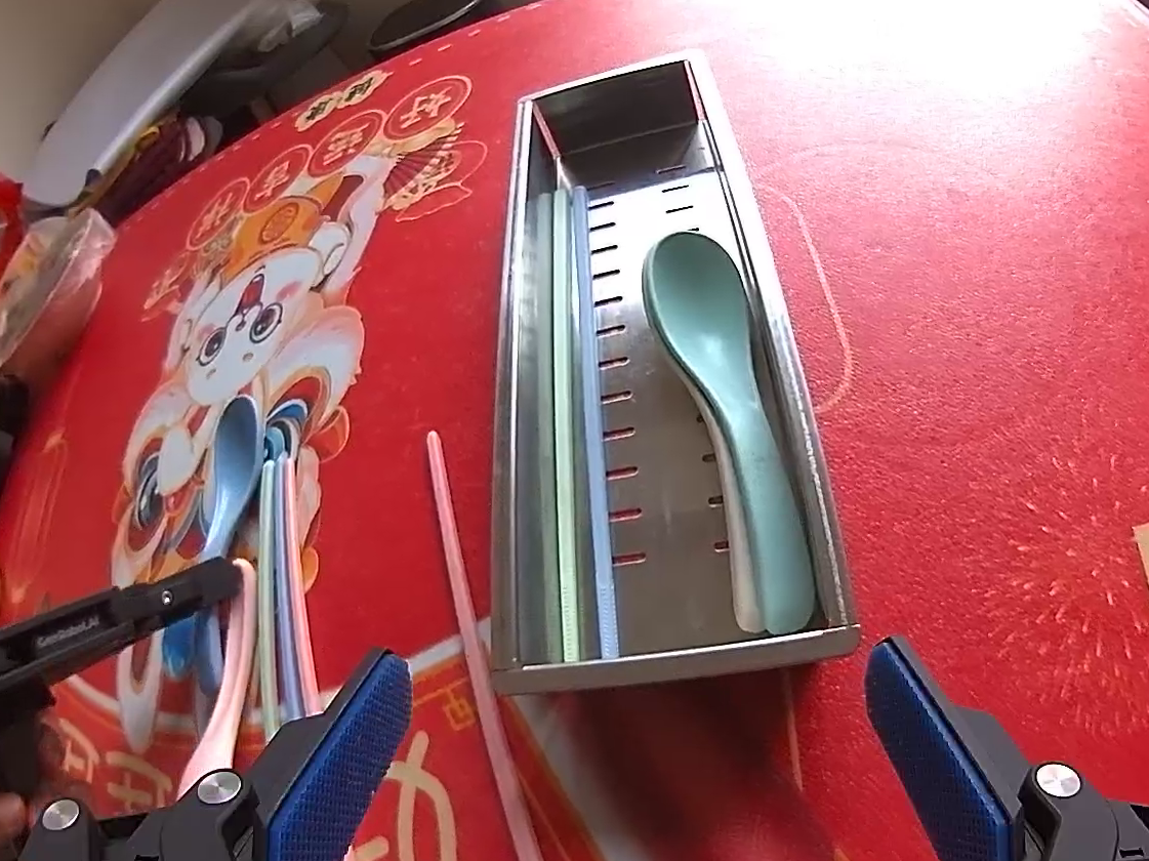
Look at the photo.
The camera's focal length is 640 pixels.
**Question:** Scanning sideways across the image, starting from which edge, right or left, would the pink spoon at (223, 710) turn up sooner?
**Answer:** left

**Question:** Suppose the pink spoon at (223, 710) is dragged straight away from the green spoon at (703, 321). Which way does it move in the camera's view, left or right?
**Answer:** left

